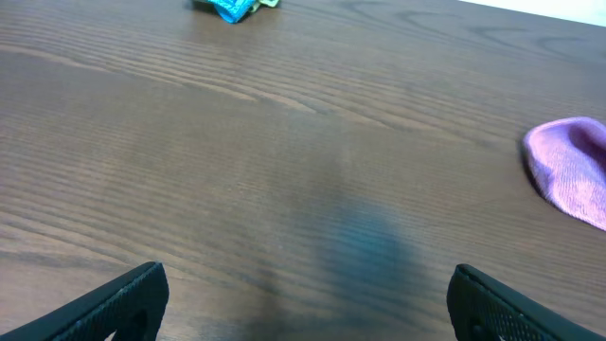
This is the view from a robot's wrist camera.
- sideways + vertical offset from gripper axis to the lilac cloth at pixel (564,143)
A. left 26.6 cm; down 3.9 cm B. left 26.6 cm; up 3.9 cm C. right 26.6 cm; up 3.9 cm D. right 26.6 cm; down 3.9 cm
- D
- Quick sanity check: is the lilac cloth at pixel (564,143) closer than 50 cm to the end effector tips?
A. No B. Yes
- B
